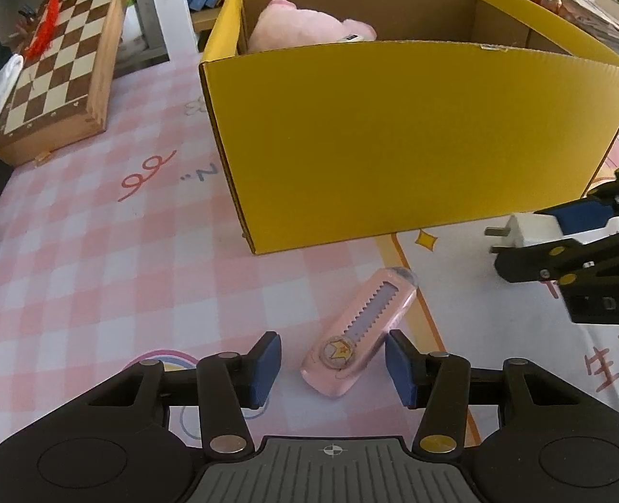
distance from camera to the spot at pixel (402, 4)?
0.267 metres
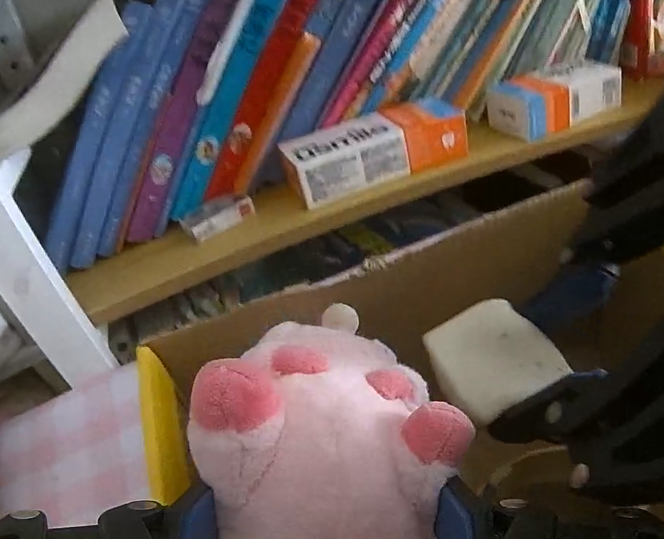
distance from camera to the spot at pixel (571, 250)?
0.175 metres
